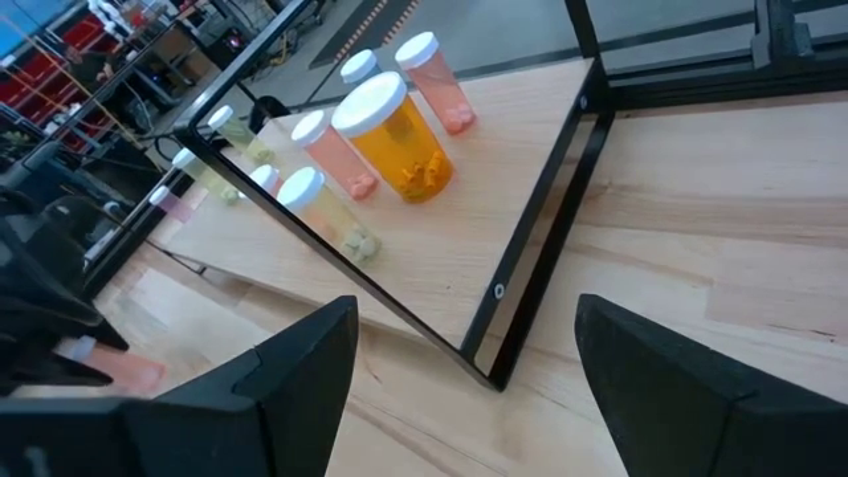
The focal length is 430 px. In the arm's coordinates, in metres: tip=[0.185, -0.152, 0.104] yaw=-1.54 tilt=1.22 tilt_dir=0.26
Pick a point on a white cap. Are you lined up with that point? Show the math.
White cap: pixel (372, 101)
Spot straight below the gripper: (593, 453)
Gap right in the image ≈ -0.038 m
Gap up in the image ≈ 0.142 m
Image right, in the arm's axes = (cos(yaw), sin(yaw)) = (cos(-1.54), sin(-1.54)) = (0.031, -1.000)
Image up, in the arm's axes = (-sin(yaw), cos(yaw)) = (1.000, 0.031)
Move = gap right · image right + gap up · image up = -0.038 · (0.031, -1.000) + 0.142 · (1.000, 0.031) = (0.141, 0.042) m
Target = tip + move = (0.185, -0.152) + (0.141, 0.042) = (0.326, -0.110) m
Length of the move = √(0.141² + 0.042²) = 0.147 m
Lined up (within 0.02 m)? 0.147 ≥ 0.02, so no
